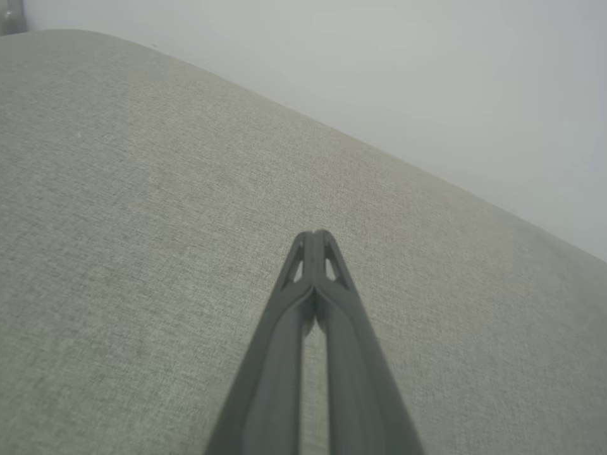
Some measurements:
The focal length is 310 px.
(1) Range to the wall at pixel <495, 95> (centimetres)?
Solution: ~53.2 centimeters
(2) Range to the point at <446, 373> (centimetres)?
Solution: ~21.0 centimeters
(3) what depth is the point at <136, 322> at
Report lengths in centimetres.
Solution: ~17.0 centimeters
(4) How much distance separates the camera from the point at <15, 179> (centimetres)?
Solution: ~20.1 centimeters
